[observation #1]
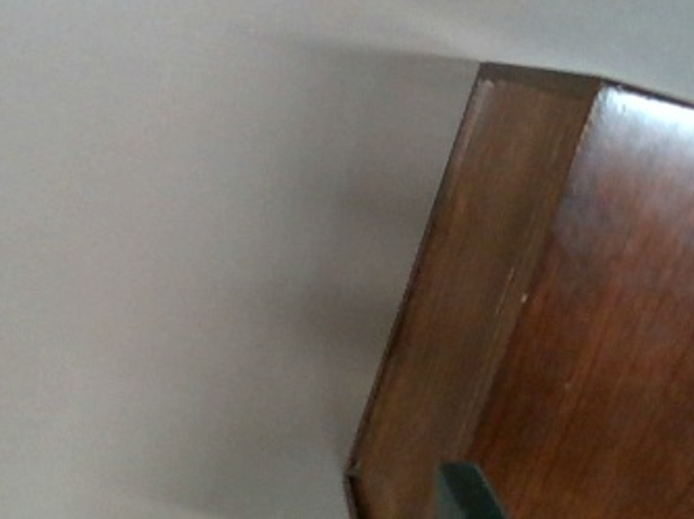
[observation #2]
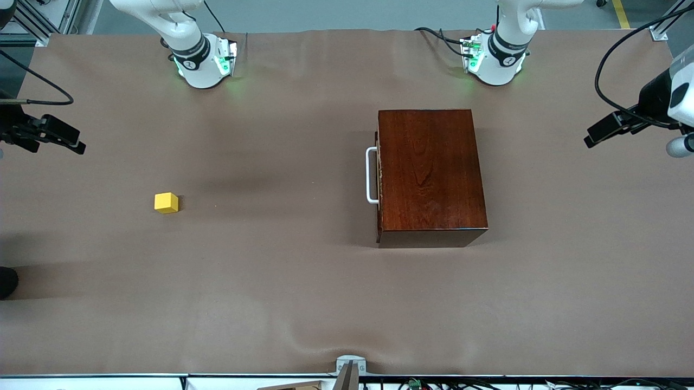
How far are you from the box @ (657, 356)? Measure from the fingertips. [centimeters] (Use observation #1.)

33 cm

